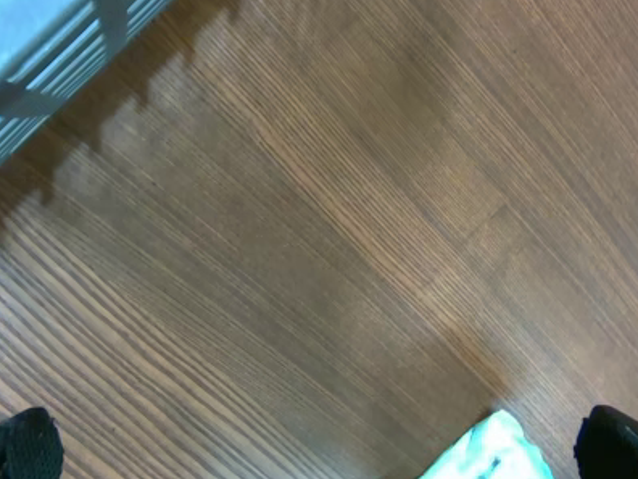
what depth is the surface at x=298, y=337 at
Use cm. approximately 34.6 cm
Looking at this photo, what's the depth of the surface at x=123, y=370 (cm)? approximately 31.8 cm
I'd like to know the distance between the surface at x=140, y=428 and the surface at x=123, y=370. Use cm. approximately 4.0 cm
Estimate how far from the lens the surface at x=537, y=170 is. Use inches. approximately 15.0 in
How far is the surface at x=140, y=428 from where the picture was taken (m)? approximately 0.326 m
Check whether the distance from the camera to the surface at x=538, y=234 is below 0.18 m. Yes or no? no
